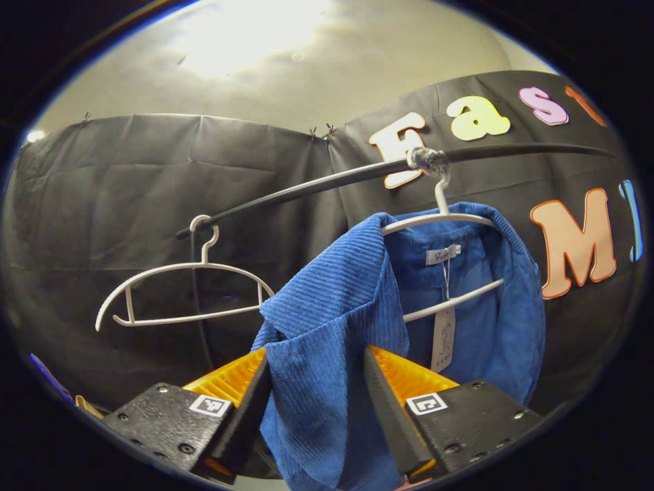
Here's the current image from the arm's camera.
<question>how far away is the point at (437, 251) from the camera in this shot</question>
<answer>About 187 mm.</answer>
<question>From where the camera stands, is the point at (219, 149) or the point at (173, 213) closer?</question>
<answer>Going with the point at (173, 213).</answer>
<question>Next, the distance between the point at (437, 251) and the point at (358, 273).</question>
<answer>I get 99 mm.</answer>
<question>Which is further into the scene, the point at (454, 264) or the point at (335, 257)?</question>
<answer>The point at (454, 264) sits farther back.</answer>
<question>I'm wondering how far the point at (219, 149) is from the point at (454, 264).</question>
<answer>It comes to 821 mm.</answer>
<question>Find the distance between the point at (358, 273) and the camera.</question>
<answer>It's 137 mm away.</answer>
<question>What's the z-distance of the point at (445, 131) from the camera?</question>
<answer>I'd estimate 598 mm.</answer>
